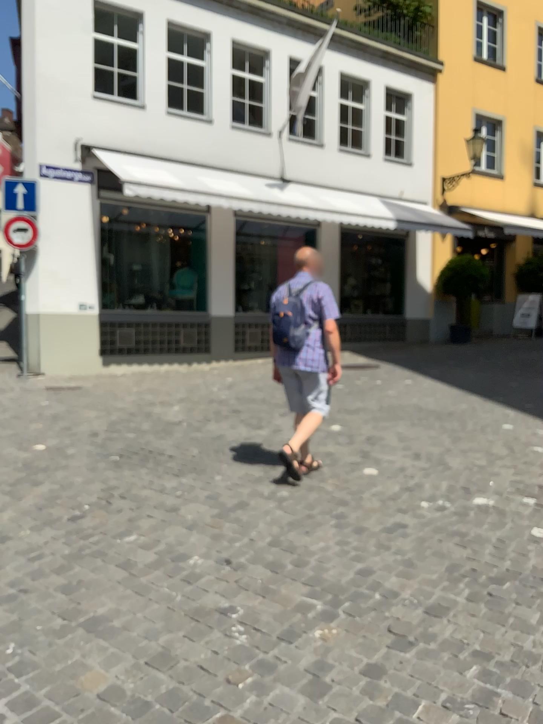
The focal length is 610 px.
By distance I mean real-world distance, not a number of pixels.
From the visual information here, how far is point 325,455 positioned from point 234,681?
2.85 metres

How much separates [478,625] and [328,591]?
2.11ft

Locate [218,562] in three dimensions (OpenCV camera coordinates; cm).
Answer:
(-27, 100, 303)

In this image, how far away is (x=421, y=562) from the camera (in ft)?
10.0

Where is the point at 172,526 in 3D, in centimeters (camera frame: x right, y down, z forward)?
(-57, 95, 349)

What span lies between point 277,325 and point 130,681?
2.58 m

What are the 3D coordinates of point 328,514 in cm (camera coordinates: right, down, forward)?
(33, 93, 367)

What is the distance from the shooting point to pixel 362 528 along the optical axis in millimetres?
3469

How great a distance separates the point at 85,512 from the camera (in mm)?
3695

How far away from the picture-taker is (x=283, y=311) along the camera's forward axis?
166 inches

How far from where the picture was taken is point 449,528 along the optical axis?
3508mm

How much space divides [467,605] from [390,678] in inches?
26.5

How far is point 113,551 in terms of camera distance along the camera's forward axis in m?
3.17

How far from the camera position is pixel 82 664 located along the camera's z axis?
2232 mm

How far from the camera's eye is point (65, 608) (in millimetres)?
2617

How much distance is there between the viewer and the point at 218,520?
11.7 ft
